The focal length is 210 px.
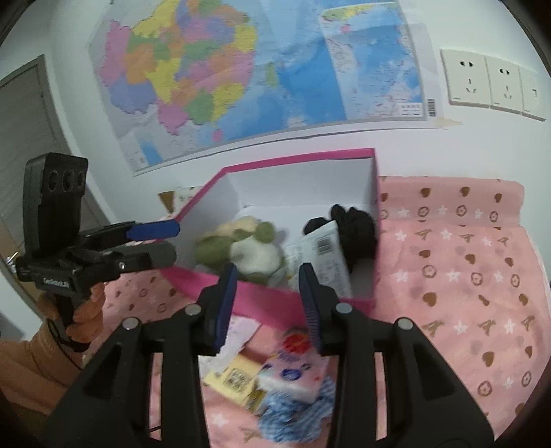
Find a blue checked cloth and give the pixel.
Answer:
[296, 414]

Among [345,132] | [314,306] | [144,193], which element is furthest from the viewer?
[144,193]

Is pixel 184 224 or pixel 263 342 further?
pixel 184 224

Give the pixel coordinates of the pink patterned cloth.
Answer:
(465, 276)

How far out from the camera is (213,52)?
0.997 ft

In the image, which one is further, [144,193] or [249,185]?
[144,193]

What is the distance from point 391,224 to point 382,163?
103 millimetres

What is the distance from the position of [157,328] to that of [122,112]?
0.747 m

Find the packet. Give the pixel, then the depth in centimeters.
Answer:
(324, 262), 24.7 centimeters

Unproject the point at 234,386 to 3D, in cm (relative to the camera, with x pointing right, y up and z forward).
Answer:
(-3.3, -17.2, 16.1)

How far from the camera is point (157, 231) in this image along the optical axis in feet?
0.657

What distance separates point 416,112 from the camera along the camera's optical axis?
23.2 centimetres

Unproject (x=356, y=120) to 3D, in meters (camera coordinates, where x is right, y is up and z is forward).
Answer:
(0.141, 0.152, 0.291)

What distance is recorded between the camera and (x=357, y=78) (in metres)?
0.245

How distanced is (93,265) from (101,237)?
86 mm

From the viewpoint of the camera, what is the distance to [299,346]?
0.572ft

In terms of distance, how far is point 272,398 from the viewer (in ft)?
0.471

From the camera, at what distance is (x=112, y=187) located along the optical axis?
3.100 feet

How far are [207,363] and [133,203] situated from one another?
96.3 centimetres

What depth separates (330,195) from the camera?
36.3 cm
